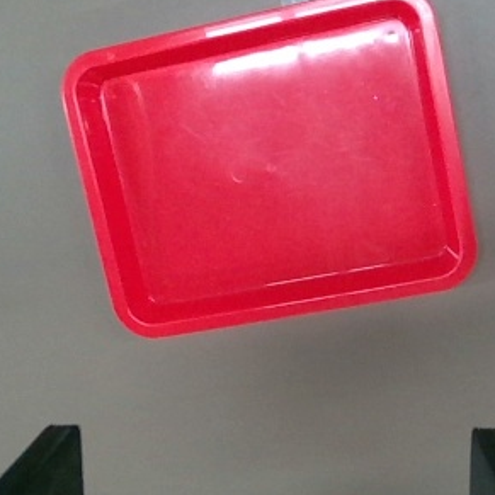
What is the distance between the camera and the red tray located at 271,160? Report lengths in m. About 0.596 m
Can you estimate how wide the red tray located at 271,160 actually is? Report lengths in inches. About 13.0 in
